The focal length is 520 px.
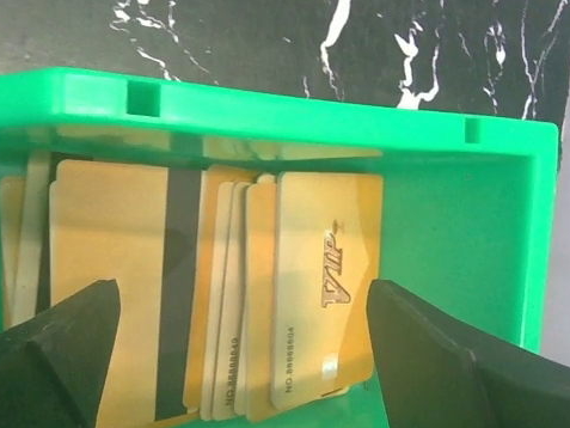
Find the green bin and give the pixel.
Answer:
(207,98)

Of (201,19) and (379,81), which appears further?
(379,81)

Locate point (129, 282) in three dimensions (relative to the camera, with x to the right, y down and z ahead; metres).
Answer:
(-0.049, 0.022, 0.160)

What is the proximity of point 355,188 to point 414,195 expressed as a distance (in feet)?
0.07

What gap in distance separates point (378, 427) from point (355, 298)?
0.169 feet

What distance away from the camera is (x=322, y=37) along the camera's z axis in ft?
0.69

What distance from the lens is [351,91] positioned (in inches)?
8.63

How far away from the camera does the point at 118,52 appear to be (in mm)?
173

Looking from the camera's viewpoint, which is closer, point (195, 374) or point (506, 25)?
point (195, 374)

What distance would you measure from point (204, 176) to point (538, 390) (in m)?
0.13

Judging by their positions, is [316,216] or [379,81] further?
[379,81]

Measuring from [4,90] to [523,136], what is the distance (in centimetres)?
12.8

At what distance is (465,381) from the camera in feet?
0.28

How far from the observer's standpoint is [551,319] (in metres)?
0.30

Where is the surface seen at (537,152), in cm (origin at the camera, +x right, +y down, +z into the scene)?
(7.0, -1.7, 14.9)

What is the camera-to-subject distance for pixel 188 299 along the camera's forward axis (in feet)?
0.56

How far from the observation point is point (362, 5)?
0.22 meters

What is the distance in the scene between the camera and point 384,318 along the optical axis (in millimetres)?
130
